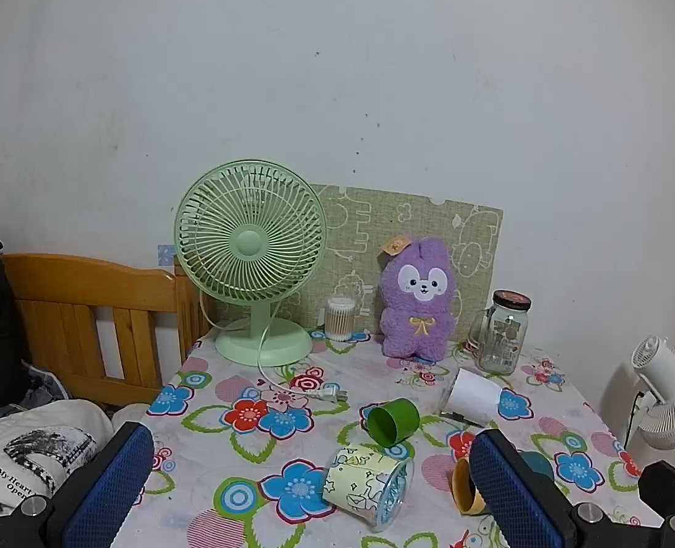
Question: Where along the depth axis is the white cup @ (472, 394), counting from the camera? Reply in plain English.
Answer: Relative to the camera, the white cup @ (472, 394) sits at a depth of 47.6 cm.

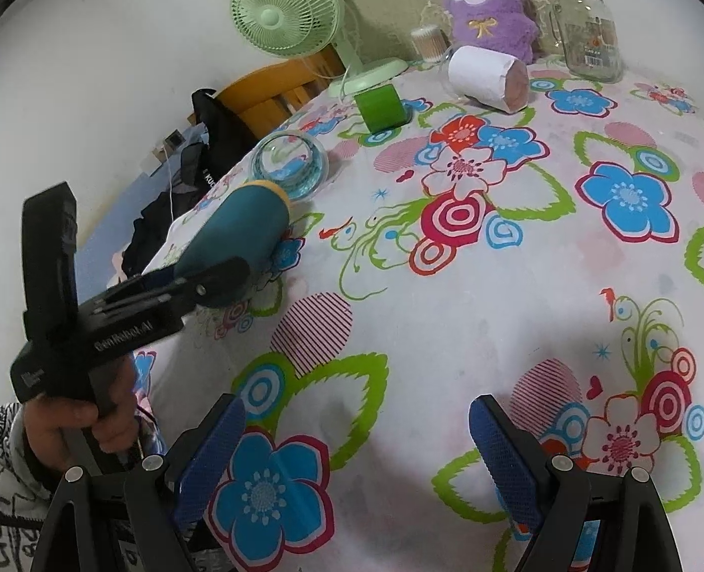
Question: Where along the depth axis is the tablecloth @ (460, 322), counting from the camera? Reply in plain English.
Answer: Relative to the camera, the tablecloth @ (460, 322) sits at a depth of 14.9 cm.

